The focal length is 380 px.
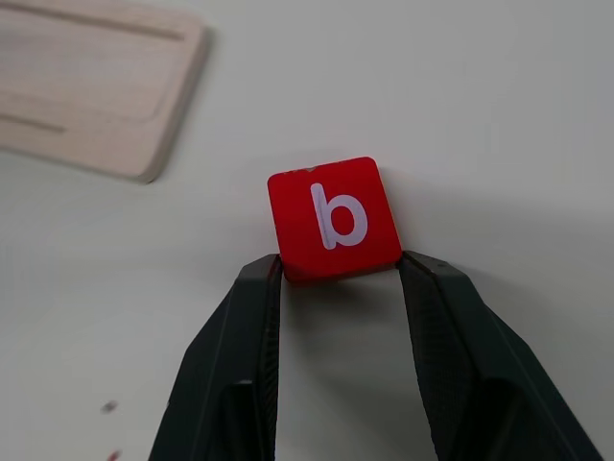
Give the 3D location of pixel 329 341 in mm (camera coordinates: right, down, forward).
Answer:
(8, 32, 107)

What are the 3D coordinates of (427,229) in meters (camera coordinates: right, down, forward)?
(0.038, 0.000, 0.117)

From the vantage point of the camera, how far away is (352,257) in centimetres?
10.4

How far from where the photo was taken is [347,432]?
93mm

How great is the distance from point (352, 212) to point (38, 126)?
0.369 ft

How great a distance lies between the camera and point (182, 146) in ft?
0.42

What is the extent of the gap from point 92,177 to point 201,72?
0.05m

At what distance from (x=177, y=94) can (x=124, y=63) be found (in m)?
0.02

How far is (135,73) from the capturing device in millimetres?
134

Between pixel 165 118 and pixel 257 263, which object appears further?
pixel 165 118

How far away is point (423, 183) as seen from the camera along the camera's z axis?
121 mm

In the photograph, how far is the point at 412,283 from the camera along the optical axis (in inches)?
3.48

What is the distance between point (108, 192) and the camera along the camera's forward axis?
0.13 meters

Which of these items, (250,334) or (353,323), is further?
(353,323)

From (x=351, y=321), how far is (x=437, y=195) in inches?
1.89

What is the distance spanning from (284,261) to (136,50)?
0.10 meters

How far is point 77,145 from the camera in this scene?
128mm

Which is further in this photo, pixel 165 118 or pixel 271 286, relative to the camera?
pixel 165 118

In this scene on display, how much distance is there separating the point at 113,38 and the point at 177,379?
0.13 m

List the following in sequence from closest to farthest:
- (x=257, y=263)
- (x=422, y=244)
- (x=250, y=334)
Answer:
1. (x=250, y=334)
2. (x=257, y=263)
3. (x=422, y=244)

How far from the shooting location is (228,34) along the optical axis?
0.459ft

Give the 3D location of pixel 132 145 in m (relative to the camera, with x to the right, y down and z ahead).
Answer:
(-0.057, -0.028, 0.127)

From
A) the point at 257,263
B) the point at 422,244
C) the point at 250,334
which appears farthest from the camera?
the point at 422,244
